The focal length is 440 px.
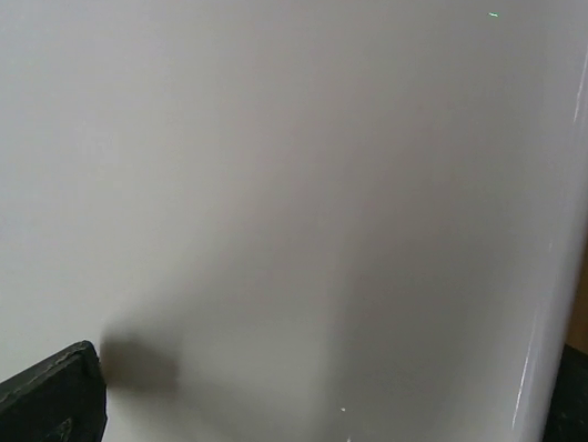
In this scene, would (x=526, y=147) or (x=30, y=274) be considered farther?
(x=30, y=274)

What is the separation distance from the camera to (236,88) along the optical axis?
4.40 inches

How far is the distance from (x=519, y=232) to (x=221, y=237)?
0.073 meters

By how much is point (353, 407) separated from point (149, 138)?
0.289 ft

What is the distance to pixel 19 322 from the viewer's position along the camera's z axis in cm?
12.5

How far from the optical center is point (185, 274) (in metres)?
0.115

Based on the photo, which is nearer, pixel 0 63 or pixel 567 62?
pixel 567 62

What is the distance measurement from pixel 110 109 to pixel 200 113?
0.025m

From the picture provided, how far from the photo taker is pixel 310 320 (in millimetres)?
111

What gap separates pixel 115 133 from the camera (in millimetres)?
117

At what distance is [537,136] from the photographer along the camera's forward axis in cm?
10.1

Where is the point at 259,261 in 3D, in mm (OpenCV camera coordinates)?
(-9, 10, 112)

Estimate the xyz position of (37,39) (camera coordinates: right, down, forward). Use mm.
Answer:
(-70, -50, 120)

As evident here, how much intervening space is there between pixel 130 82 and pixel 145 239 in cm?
4.2

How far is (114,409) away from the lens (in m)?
0.123

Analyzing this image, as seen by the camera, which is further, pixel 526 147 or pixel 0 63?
pixel 0 63

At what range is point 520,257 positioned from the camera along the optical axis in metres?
0.100

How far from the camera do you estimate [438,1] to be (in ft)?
0.341

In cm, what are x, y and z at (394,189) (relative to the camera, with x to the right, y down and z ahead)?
(2.5, -0.8, 10.6)

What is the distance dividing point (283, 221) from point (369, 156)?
0.027 m

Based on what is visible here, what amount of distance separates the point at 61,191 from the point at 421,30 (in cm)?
10.3
